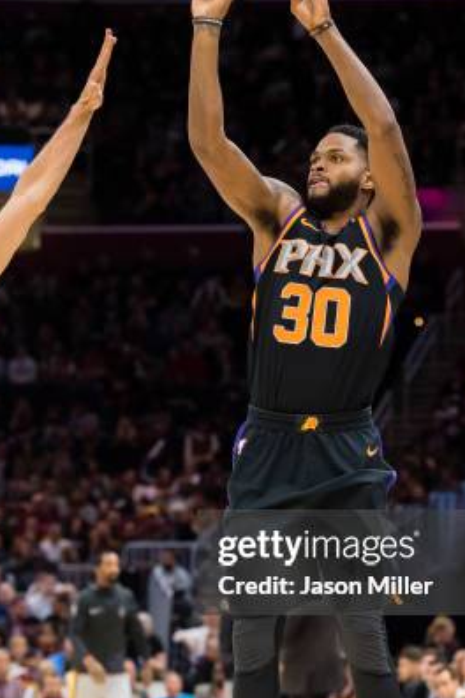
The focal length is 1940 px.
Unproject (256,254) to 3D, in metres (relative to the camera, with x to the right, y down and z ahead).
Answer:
(0.09, -0.34, 7.09)

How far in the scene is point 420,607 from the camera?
772 cm

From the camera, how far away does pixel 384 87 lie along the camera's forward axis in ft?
109

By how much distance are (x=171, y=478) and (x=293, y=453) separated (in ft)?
66.3

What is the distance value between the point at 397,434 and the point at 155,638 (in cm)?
825

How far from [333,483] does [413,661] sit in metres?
9.72

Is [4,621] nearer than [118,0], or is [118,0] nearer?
[4,621]

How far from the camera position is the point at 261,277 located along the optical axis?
7028 millimetres

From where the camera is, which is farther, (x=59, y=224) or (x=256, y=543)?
(x=59, y=224)

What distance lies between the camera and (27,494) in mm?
26734

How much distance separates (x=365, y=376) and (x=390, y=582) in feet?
2.44

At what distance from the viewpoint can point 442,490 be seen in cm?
2357

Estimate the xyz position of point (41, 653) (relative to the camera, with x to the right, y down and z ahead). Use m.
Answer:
(-1.98, 3.15, 20.11)

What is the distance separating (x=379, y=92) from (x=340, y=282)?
2.26 feet

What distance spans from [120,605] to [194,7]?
11101 mm

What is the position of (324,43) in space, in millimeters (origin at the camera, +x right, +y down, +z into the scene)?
(327, -1081, 6889)

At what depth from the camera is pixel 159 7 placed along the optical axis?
34.1m

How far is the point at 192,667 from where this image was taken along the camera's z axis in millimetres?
20119

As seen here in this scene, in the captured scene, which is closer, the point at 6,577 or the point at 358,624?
the point at 358,624

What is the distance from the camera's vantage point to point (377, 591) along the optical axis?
6.85m

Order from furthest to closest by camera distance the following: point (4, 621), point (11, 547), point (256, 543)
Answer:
point (11, 547), point (4, 621), point (256, 543)

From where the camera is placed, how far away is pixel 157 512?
82.0 ft

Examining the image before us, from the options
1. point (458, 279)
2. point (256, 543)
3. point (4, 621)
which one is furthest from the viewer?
point (458, 279)
